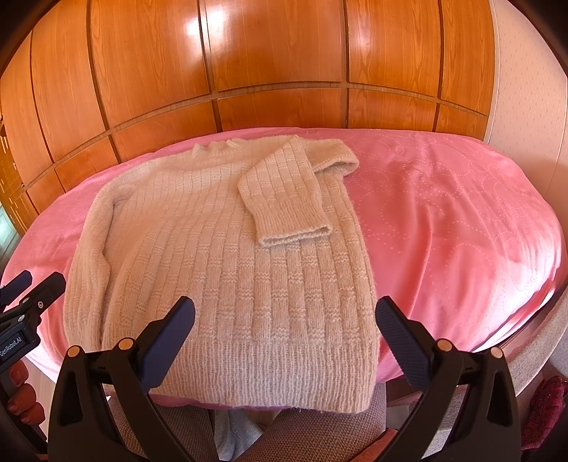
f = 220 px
Question: Tell me the distance from the viewpoint to the spot at (469, 225). Answer in mm. Number only.
Answer: 276

Question: Report the depth value at the cream ribbed knit sweater at (227, 269). Answer in mm. Number only.
Answer: 227

Question: The pink quilted bedspread at (443, 220) and the glossy orange-brown panelled wooden wardrobe at (277, 53): how much farther off is the second one? Answer in mm. Number only.
Answer: 149

Question: Given the spot at (435, 199) and the spot at (301, 56), return the one closer to the camera.
Answer: spot at (435, 199)

Question: How far back is the spot at (386, 141) relative to the spot at (454, 177), as seen by the camera? Answer in mm. Number only.
Answer: 106

Question: Which one is closer up, the spot at (232, 404) or the spot at (429, 82)?
Answer: spot at (232, 404)

Question: How far are the pink quilted bedspread at (443, 220) and the glossy orange-brown panelled wooden wardrobe at (277, 53) from each other? Answer in mm. Number only.
Answer: 569

